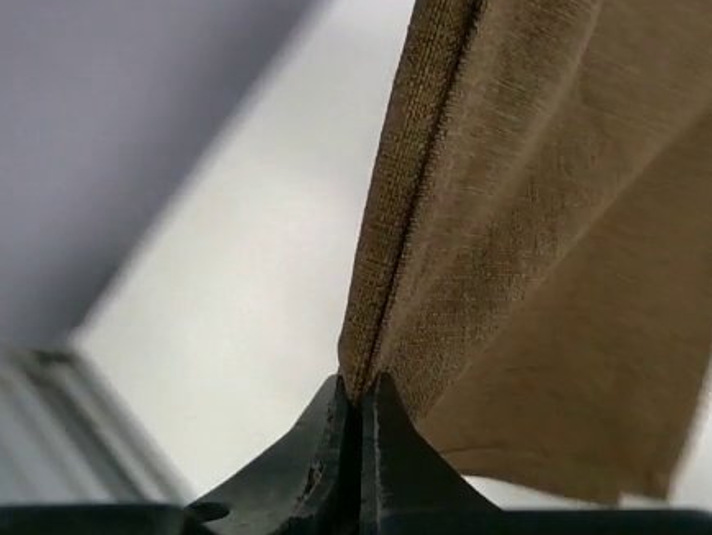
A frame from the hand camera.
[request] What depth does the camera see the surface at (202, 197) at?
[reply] 0.405 metres.
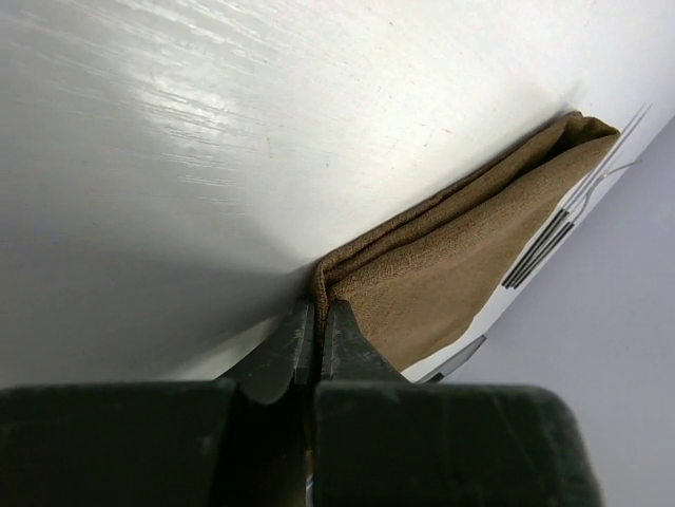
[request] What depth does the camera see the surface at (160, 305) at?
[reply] 0.100 metres.
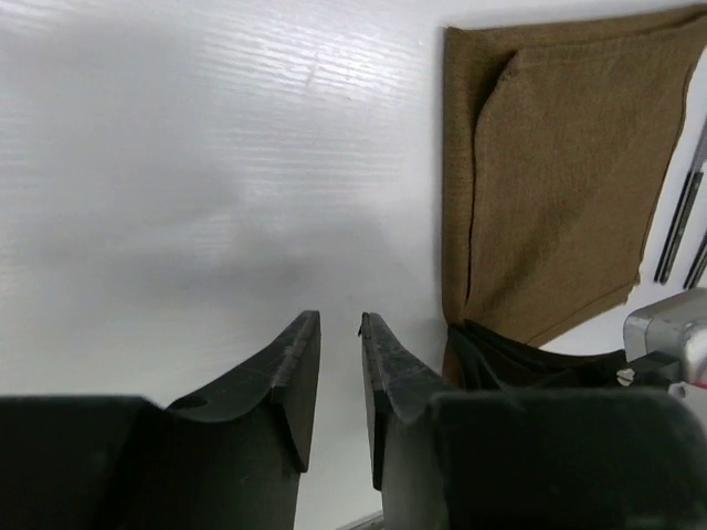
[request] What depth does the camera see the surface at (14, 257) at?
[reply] 0.157 metres.
